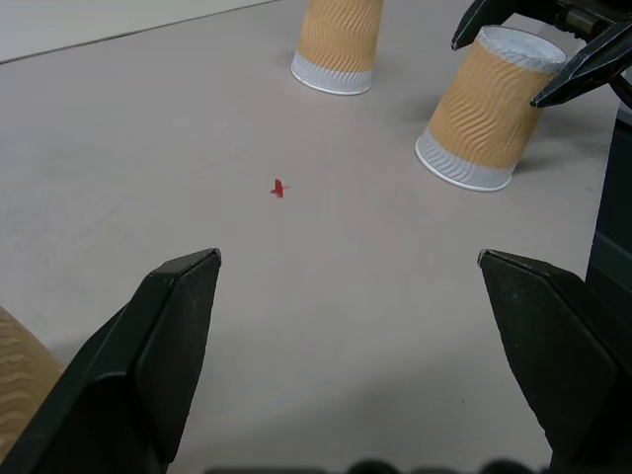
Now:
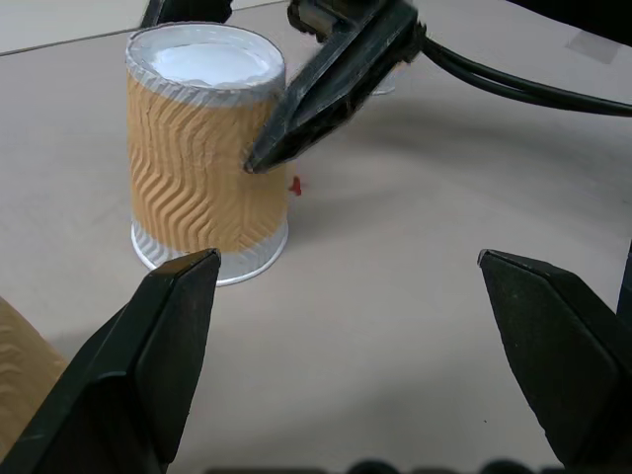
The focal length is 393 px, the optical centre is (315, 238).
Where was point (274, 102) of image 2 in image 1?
moved
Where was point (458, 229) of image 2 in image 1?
[439, 224]
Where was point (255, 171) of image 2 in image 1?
moved
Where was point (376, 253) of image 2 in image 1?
[359, 253]
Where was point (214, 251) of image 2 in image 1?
on the gripper
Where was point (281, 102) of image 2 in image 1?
moved
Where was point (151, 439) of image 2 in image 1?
on the gripper
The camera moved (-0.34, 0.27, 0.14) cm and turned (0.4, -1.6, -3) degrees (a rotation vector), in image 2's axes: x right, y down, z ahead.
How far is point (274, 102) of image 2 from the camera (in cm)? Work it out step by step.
Same point in image 1: it moved, so can't triangulate
Estimated depth ≈ 14.0 cm
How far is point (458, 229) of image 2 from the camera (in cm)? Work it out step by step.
Same point in image 1: (439, 224)
Lens distortion: small
Corrected for the turn = (439, 224) rotated by (-0.4, 1.6, 3) degrees = (452, 233)
Disparity in x = 452 - 458 = -6 px, too small to triangulate
Estimated depth ≈ 22.9 cm
